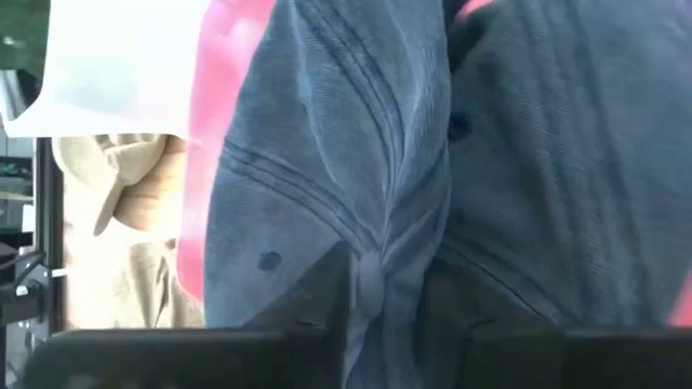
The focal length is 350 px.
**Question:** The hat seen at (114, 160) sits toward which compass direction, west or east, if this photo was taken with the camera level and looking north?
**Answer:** west

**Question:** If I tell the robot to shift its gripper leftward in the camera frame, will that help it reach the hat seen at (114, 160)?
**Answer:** yes

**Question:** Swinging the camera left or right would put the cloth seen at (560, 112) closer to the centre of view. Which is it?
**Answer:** right

